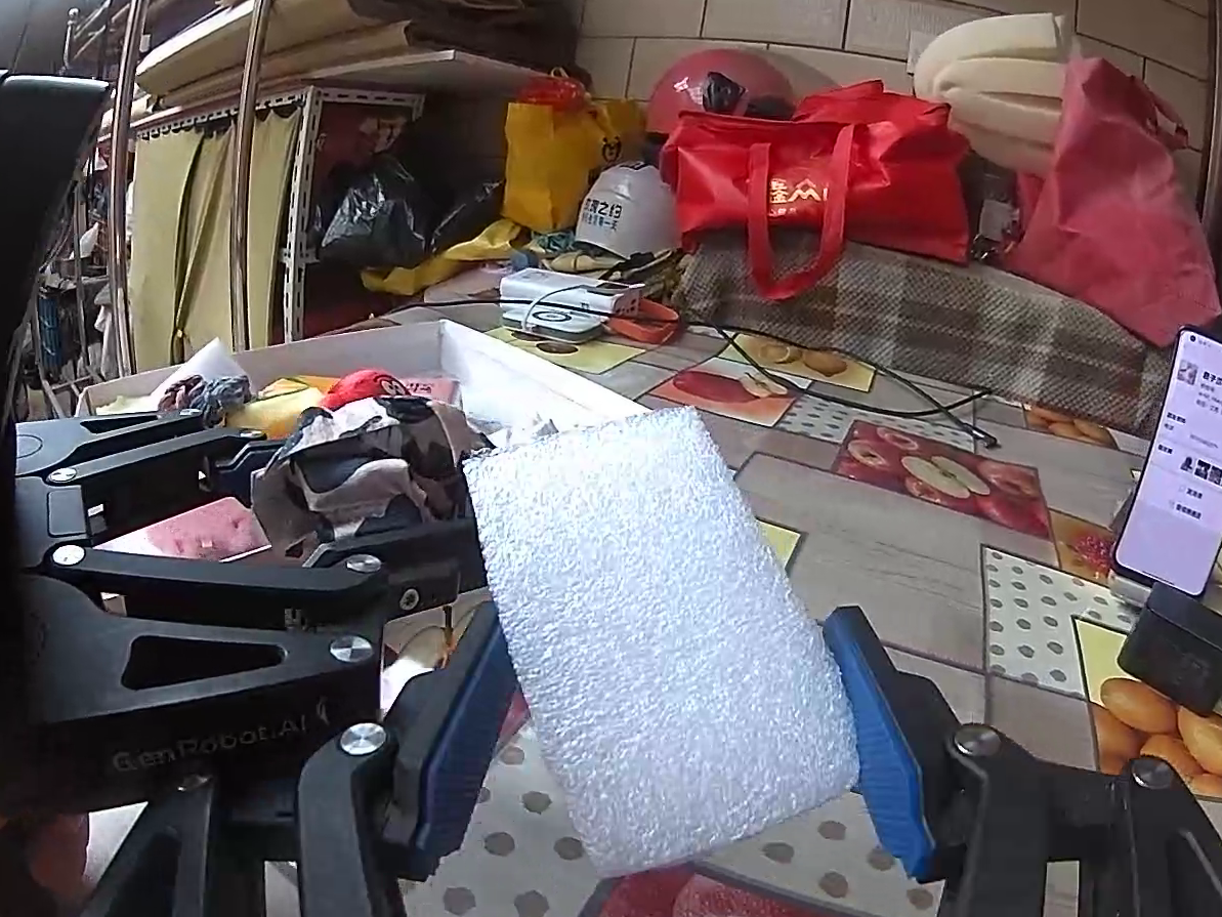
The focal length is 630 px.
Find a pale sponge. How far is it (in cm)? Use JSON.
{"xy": [680, 685], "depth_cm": 9.8}
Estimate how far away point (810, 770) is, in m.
0.09
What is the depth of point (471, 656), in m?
0.10
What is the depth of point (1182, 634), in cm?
21.9
